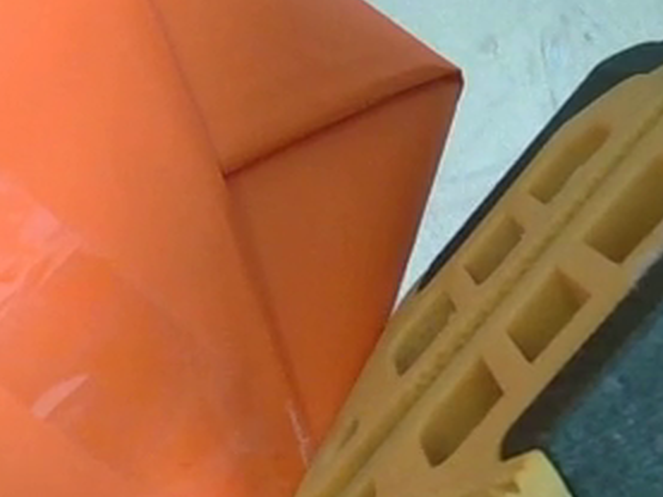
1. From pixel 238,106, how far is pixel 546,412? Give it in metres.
0.052 m
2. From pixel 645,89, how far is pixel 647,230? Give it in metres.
0.020 m
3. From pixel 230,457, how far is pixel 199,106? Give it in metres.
0.039 m
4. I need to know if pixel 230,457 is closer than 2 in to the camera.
No
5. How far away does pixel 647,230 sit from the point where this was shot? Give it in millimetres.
87 mm
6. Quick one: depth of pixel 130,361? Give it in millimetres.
93 mm
